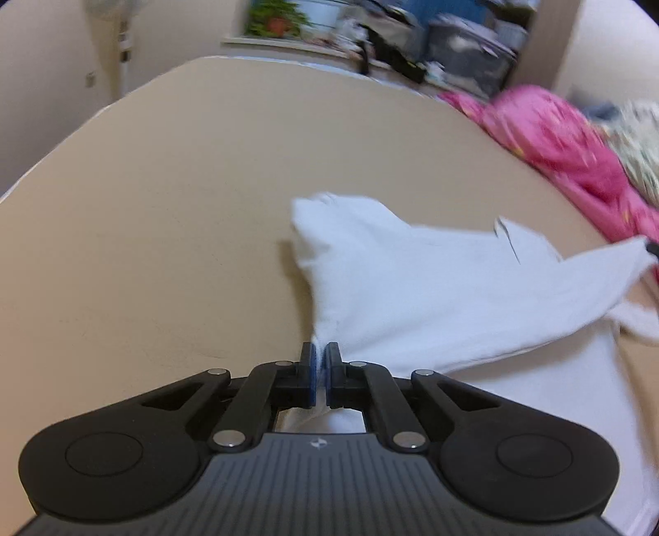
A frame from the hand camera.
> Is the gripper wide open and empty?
No, it's holding white cloth.
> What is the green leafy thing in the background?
It is a potted plant.
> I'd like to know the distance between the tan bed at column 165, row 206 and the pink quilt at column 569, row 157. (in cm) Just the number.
113.9
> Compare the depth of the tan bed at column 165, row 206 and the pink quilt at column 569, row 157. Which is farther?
pink quilt
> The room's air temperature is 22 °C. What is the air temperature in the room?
The room's air temperature is 22 °C.
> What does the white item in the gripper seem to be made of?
Soft fabric
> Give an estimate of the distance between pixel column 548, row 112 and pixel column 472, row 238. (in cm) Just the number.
105.5
